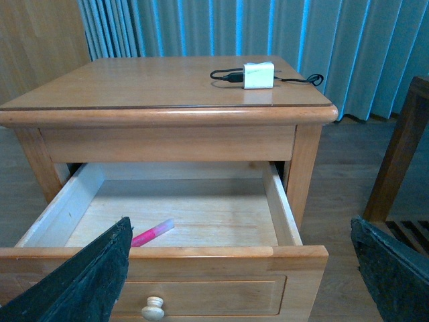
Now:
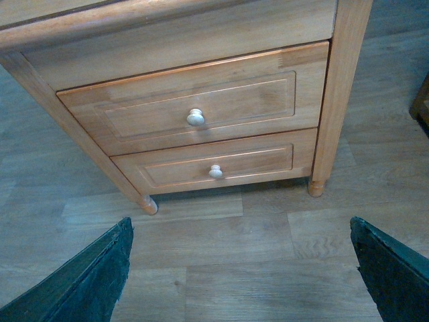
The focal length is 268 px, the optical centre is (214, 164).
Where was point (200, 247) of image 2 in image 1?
hidden
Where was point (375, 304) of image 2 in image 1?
on the gripper
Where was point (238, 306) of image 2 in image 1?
out of view
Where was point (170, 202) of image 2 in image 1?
hidden
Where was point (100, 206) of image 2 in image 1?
hidden
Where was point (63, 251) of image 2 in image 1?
hidden
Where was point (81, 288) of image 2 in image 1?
on the gripper
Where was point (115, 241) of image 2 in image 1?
on the gripper
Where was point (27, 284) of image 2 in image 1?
out of view
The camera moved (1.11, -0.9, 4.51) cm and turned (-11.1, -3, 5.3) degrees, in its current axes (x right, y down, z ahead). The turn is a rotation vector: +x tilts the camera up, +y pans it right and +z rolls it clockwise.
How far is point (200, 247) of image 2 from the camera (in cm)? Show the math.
Same point in image 1: hidden, so can't triangulate
Depth ≈ 65.5 cm
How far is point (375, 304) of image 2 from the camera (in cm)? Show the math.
Same point in image 1: it moves with the camera, so can't triangulate
Depth ≈ 8.2 cm
